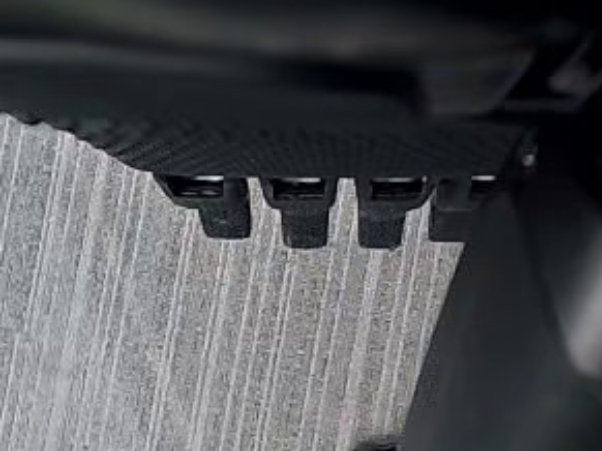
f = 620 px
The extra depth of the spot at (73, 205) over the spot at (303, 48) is 0.610 m.
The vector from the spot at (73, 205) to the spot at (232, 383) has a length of 0.248 m.
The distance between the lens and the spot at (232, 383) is 0.591 m.
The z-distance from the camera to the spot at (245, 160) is 0.076 m.
